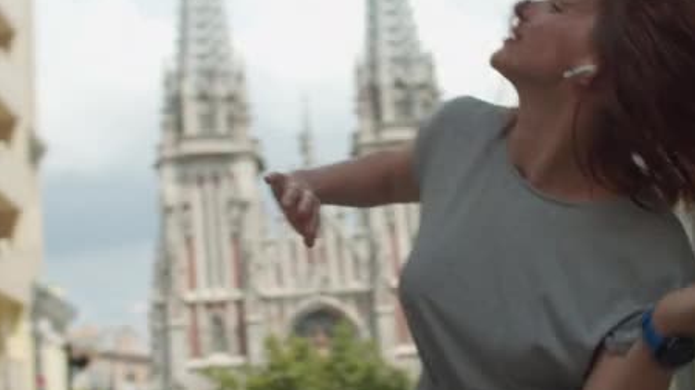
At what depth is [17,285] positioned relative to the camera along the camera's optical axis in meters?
26.3

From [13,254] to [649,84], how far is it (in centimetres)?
2491

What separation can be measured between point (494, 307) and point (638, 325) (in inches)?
10.1

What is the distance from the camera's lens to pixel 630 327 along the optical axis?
228 cm

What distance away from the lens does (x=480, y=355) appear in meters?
2.43

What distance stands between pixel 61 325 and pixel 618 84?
1279 inches

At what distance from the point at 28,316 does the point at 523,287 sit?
85.2 ft

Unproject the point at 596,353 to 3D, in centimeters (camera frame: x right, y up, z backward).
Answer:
(39, -25, -231)

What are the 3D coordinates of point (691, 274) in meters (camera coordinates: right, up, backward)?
(0.55, -0.13, -2.38)

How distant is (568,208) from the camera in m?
2.46

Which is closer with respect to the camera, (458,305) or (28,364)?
(458,305)

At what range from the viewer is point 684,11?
7.81 ft

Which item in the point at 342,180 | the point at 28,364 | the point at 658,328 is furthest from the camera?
the point at 28,364

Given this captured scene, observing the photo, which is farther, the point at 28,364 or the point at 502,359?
the point at 28,364

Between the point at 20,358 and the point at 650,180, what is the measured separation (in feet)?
84.1

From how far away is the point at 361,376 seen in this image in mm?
48621

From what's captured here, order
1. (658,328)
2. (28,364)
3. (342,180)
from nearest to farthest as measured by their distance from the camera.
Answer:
(658,328)
(342,180)
(28,364)

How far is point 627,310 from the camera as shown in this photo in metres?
2.31

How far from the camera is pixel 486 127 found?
8.91ft

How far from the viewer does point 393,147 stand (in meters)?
2.78

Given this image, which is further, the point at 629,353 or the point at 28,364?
the point at 28,364

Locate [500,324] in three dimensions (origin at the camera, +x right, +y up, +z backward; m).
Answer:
(0.25, -0.21, -2.41)

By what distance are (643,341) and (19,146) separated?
85.3 ft
